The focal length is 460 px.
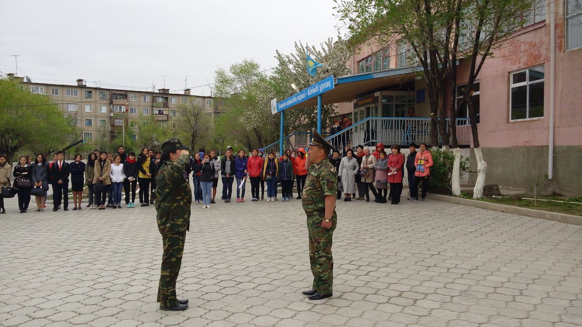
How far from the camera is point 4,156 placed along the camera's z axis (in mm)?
13586

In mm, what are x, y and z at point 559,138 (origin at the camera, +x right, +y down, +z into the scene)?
(8058, -749, 13680)

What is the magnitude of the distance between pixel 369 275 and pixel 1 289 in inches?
173

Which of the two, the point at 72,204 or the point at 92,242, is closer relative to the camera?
the point at 92,242

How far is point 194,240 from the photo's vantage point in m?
8.23

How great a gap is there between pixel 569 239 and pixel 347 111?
74.9 ft

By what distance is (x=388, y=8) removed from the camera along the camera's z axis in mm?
12648

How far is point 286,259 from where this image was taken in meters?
6.66

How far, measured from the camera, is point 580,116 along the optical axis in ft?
42.9

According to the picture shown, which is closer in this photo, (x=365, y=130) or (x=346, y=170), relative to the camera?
(x=346, y=170)

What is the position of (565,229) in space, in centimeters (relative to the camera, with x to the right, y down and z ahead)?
(531, 127, 883)

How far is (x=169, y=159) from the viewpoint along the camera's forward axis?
15.3ft

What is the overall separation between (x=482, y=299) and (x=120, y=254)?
5267 mm

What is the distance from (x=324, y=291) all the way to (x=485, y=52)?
10.3 meters

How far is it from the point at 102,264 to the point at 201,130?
5676 cm

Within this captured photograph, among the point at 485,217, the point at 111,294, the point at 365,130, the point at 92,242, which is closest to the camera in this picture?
the point at 111,294

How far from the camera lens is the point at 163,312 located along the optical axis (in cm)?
451

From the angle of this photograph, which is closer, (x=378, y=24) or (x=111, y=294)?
(x=111, y=294)

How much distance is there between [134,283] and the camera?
554cm

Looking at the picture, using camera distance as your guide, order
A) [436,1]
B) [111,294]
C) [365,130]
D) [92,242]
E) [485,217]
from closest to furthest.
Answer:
[111,294] < [92,242] < [485,217] < [436,1] < [365,130]

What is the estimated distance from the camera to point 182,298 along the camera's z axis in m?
4.95

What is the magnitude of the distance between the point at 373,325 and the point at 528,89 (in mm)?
13572

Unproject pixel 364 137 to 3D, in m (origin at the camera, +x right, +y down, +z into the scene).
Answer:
(3.01, -1.07, 18.59)
